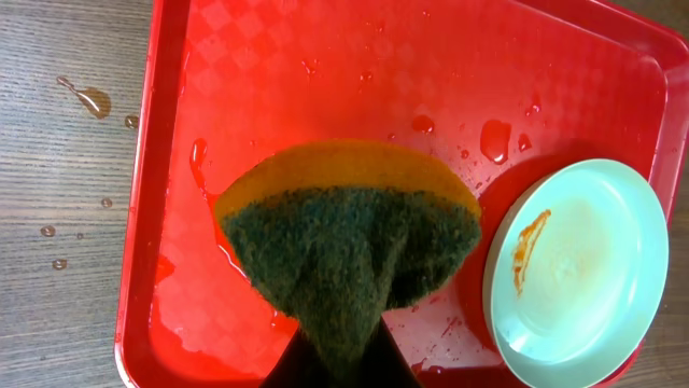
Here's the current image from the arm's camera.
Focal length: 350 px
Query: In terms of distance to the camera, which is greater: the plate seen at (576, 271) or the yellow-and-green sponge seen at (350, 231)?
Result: The plate.
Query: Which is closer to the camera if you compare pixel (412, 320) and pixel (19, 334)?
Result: Pixel (19, 334).
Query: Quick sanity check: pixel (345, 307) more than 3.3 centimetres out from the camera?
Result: Yes.
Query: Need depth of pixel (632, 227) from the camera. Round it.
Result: 30 centimetres.
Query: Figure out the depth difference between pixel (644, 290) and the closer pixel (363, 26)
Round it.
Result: 10 centimetres.
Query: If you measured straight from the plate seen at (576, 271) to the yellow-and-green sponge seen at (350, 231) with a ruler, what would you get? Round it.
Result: 30 centimetres.
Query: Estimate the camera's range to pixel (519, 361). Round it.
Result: 28 centimetres.
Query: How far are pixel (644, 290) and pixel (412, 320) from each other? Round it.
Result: 23 centimetres.
